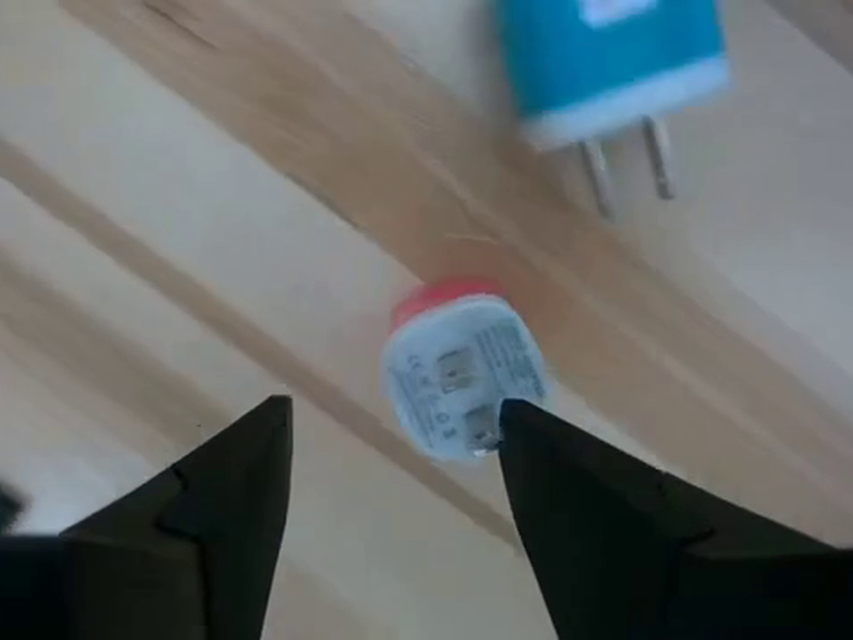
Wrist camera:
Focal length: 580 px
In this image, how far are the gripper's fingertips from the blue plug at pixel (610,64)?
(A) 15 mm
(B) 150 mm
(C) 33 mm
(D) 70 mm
D
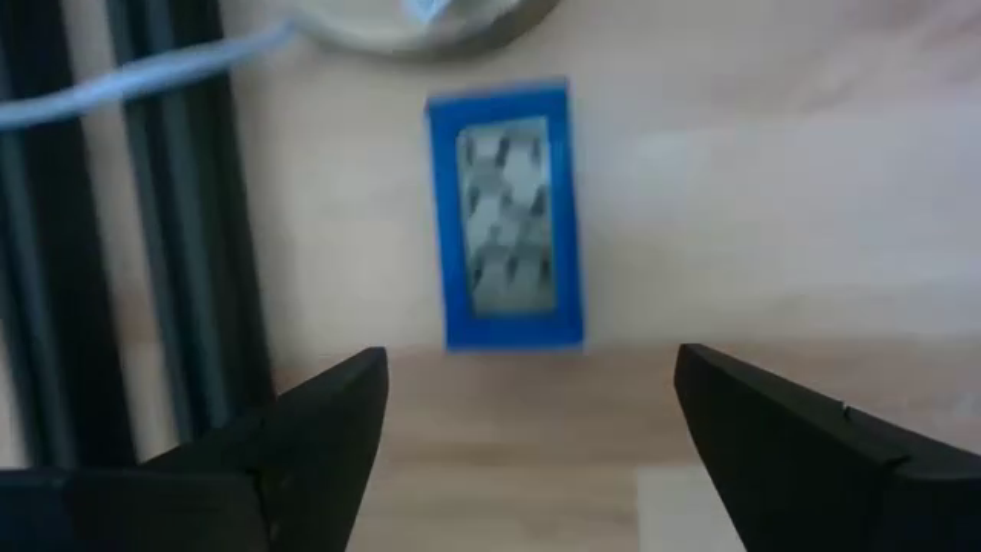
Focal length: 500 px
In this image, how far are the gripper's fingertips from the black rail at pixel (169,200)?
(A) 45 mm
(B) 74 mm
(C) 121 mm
C
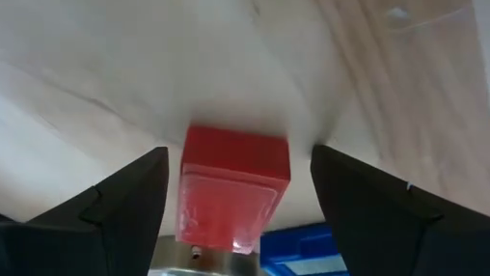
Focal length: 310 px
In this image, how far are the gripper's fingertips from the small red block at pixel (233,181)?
9 mm
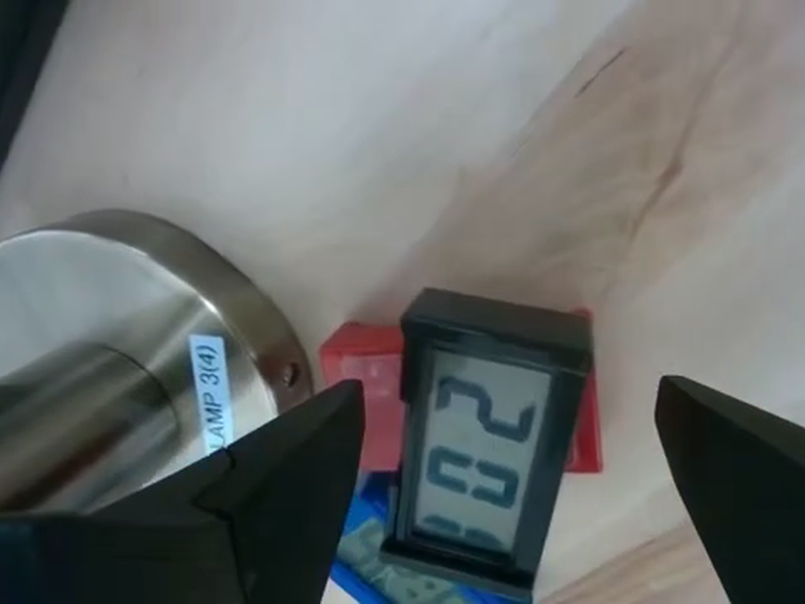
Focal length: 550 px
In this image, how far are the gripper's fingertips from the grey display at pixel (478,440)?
11 mm
